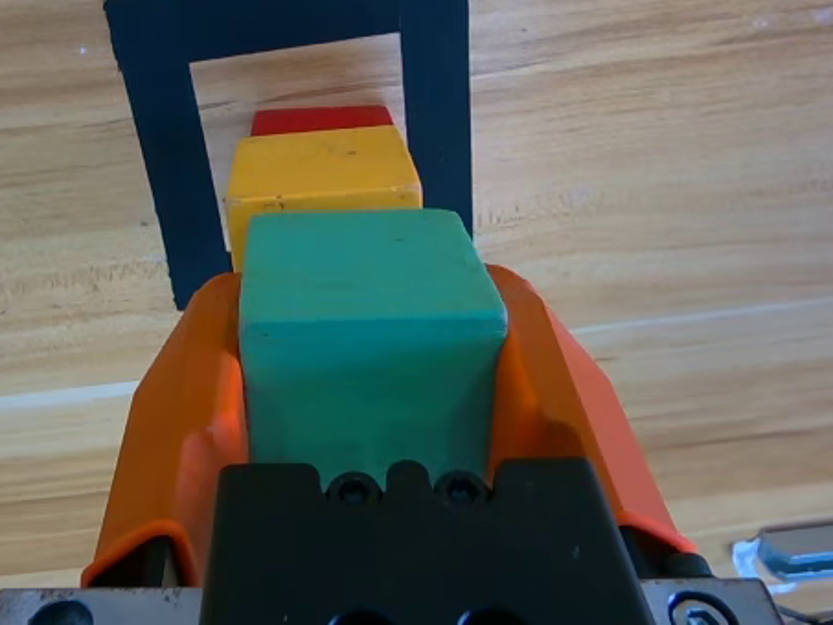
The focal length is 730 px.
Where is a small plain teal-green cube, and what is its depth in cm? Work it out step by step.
Pixel: (372, 309)
Endpoints: (241, 351), (502, 342)
Apparent size = √((502 - 241)² + (351 - 342)²) = 261 px
True size ≈ 4.0 cm
Depth = focal length · true size / apparent size = 730 · 4.0 / 261 = 11.2 cm
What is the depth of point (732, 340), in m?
0.262
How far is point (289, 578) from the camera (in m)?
0.068
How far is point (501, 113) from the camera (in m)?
0.221
